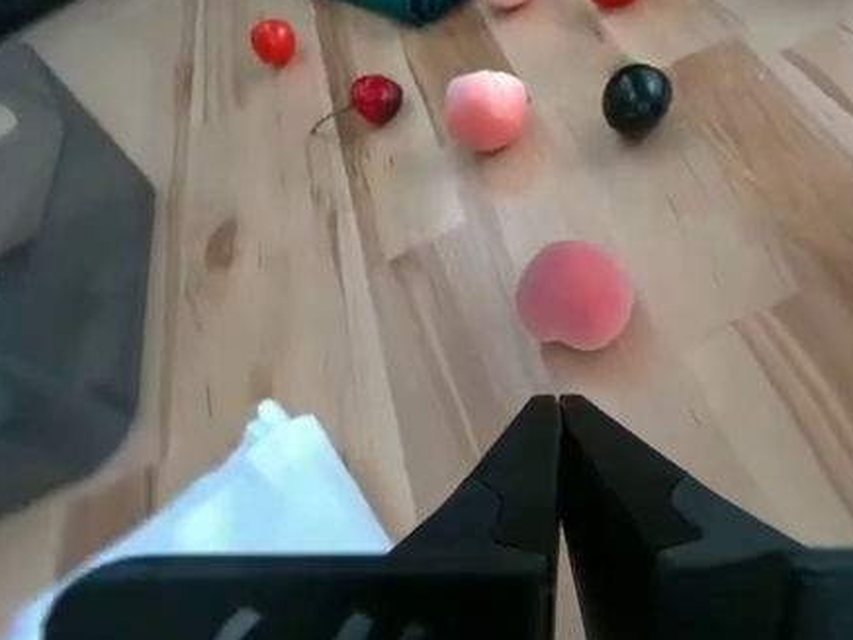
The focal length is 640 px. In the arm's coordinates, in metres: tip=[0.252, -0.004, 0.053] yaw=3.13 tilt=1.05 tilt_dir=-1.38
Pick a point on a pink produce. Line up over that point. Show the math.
Pink produce: pixel (574, 292)
Going straight down, the gripper lands at: (632, 538)
Error right in the image ≈ -0.005 m
Error up in the image ≈ 0.062 m
Image right, in the arm's axes = (cos(yaw), sin(yaw)) = (cos(3.13), sin(3.13)) = (-1.000, 0.012)
Image up, in the arm's axes = (-sin(yaw), cos(yaw)) = (-0.012, -1.000)
Move = error right × image right + error up × image up = -0.005 × (-1.000, 0.012) + 0.062 × (-0.012, -1.000) = (0.004, -0.062) m
New position = tip + move = (0.252, -0.004) + (0.004, -0.062) = (0.256, -0.066) m
Distance to move = √(0.004² + (-0.062)²) = 0.062 m
Lined up before moving (within 0.02 m)? 0.062 ≥ 0.02, so no
